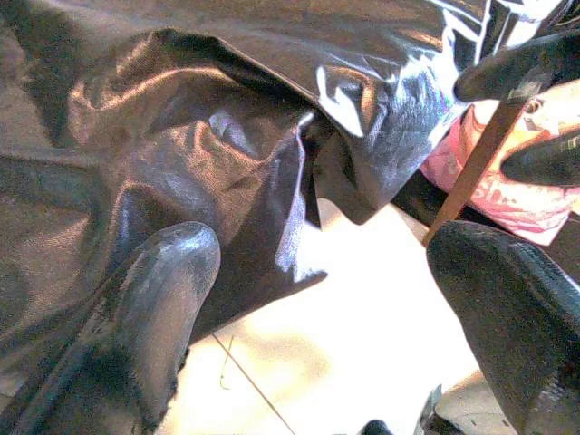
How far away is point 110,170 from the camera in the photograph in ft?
0.387

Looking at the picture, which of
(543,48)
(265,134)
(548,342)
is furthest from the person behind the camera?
(543,48)

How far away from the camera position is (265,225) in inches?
5.73

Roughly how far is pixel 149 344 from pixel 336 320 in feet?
2.554

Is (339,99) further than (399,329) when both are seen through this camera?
No

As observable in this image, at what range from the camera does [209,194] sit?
129mm

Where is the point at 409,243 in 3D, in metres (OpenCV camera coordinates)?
(0.302, 0.066, 0.980)

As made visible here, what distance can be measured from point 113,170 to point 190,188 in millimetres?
25

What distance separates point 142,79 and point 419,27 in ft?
0.562

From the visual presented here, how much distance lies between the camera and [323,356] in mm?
754

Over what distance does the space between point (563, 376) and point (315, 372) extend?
728 millimetres

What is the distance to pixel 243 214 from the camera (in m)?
0.141

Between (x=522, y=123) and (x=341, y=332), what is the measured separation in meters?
0.591

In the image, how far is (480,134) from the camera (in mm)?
776

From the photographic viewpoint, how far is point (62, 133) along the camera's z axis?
13.2 cm

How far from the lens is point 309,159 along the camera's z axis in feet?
0.486

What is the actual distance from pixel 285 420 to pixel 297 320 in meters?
0.198

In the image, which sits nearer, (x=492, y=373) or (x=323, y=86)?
(x=492, y=373)

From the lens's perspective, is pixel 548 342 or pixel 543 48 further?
pixel 543 48

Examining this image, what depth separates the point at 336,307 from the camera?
829 mm

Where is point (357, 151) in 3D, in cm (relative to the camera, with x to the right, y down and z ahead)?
(3.0, -3.3, 18.1)

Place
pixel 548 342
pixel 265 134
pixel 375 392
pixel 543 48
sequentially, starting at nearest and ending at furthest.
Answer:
1. pixel 548 342
2. pixel 265 134
3. pixel 543 48
4. pixel 375 392

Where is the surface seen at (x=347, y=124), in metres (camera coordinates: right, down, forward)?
(0.023, -0.041, 0.161)
